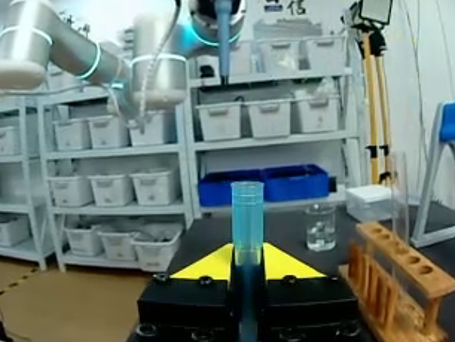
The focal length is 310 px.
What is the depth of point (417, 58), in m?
2.574
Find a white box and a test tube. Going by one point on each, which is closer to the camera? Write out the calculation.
White box: pixel (219, 116), depth: about 198.9 cm
Test tube: pixel (252, 246), depth: about 10.8 cm
Compare the depths: 10.8 < 198.9
Closer: test tube
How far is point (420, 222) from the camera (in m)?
0.517
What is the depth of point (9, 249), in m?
2.050
